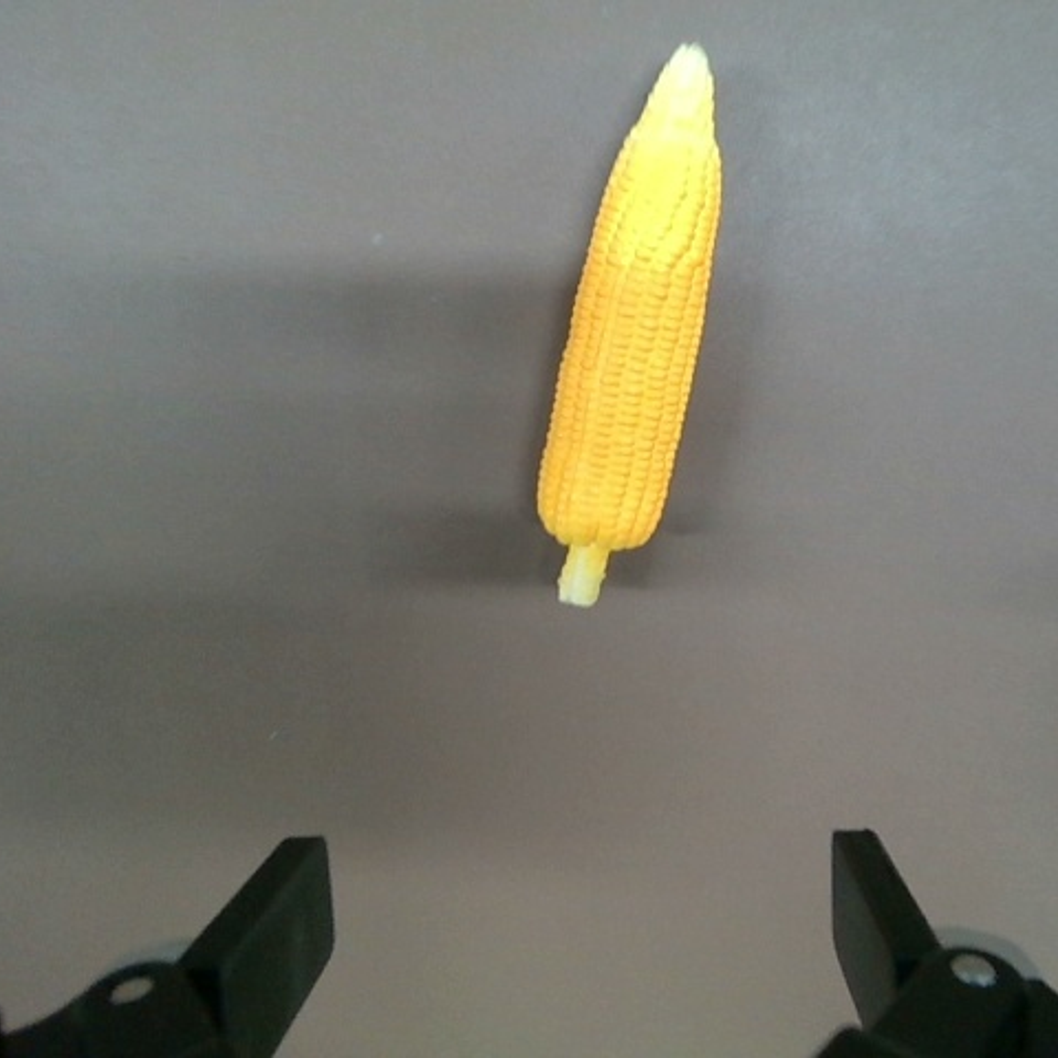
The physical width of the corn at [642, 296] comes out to 4.6 centimetres.
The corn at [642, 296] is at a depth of 29.3 centimetres.
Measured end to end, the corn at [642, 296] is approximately 20.6 centimetres.
